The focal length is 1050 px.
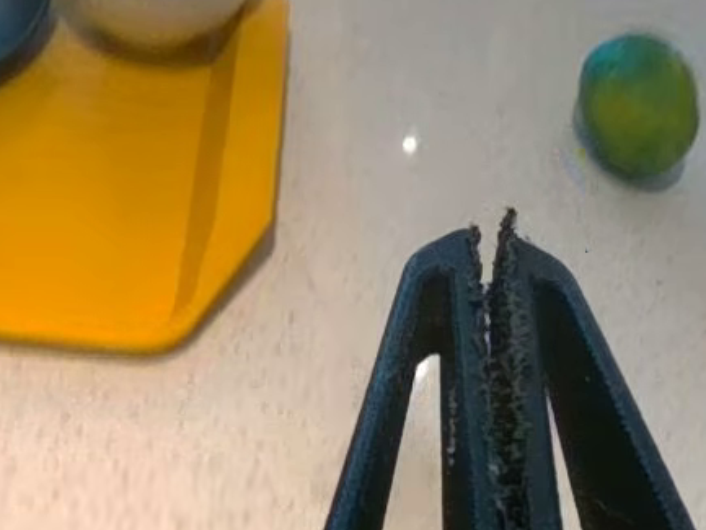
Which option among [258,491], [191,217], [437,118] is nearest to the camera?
[258,491]

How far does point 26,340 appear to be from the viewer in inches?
17.09

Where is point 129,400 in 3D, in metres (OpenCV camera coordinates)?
(-0.091, 0.056, 0.432)

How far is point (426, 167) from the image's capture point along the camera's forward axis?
558 millimetres

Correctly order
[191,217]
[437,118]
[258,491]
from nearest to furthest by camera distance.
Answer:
[258,491] → [191,217] → [437,118]

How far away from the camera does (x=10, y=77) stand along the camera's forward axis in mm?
543

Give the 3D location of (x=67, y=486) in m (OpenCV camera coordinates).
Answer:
(-0.109, 0.086, 0.402)

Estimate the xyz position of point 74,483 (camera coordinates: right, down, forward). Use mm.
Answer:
(-107, 85, 404)

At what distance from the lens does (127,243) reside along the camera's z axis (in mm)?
486

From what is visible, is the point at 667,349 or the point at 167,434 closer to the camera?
the point at 167,434

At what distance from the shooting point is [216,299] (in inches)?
17.77

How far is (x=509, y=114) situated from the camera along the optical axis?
0.599 metres

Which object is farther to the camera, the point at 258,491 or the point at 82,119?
the point at 82,119

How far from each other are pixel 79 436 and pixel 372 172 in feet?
0.694

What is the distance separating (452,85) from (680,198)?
0.144 metres

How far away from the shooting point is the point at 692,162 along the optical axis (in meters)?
0.602

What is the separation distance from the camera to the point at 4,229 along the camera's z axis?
479 mm

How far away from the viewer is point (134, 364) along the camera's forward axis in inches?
17.50

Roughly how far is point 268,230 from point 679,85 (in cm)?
23.2

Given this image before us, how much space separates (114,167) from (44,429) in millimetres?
150

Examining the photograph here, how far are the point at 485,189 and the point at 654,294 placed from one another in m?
0.103

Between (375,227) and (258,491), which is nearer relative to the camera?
(258,491)

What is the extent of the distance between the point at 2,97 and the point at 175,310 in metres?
0.158
